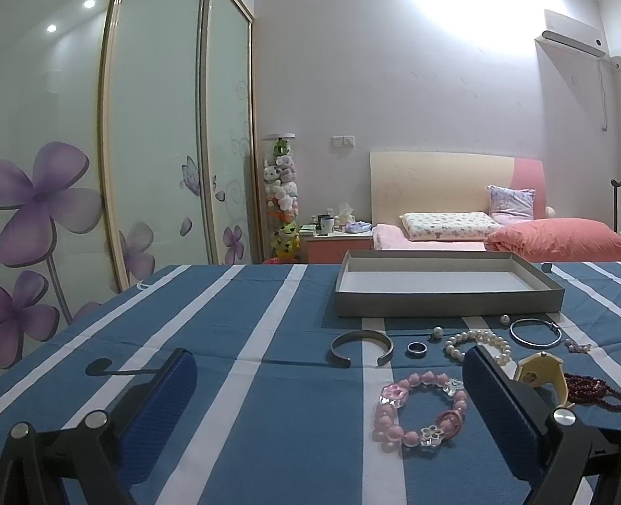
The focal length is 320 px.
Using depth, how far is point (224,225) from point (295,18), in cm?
180 centimetres
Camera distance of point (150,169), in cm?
116 centimetres
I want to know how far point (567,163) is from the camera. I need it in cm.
204 centimetres
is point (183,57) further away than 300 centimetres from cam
no
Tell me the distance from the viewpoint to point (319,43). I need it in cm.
215 centimetres
